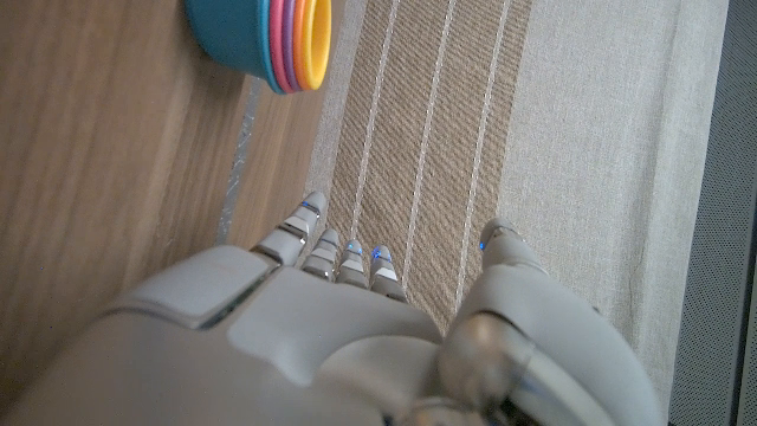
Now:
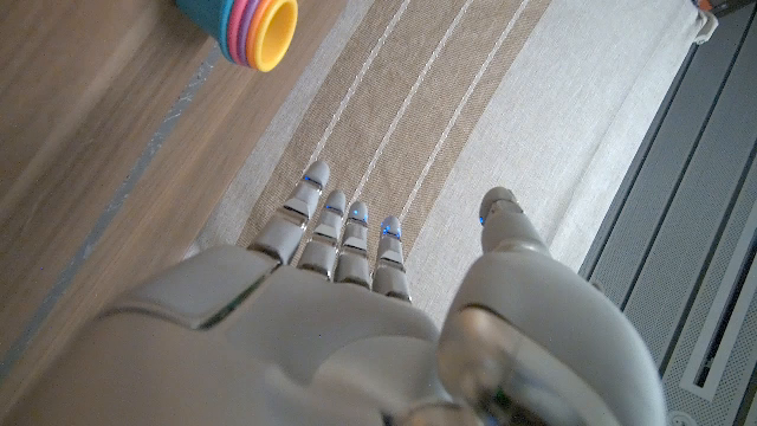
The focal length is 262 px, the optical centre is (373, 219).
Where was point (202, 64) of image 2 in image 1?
[244, 118]
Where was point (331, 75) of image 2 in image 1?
[352, 87]
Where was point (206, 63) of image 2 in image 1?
[247, 115]
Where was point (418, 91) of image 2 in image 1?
[444, 63]
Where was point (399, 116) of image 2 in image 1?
[433, 97]
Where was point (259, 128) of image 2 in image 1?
[304, 169]
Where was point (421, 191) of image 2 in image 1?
[485, 164]
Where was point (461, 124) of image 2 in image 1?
[504, 75]
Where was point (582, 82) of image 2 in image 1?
out of view
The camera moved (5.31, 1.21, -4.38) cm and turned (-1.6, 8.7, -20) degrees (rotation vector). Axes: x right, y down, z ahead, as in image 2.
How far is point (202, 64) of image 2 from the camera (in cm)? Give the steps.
Same point in image 1: (244, 118)
Lens distortion: small, but non-square pixels can throw off triangulation
Estimated depth: about 23.4 cm
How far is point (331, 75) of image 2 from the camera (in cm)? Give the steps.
Same point in image 1: (352, 87)
Lens distortion: small, but non-square pixels can throw off triangulation
Estimated depth: about 50.9 cm
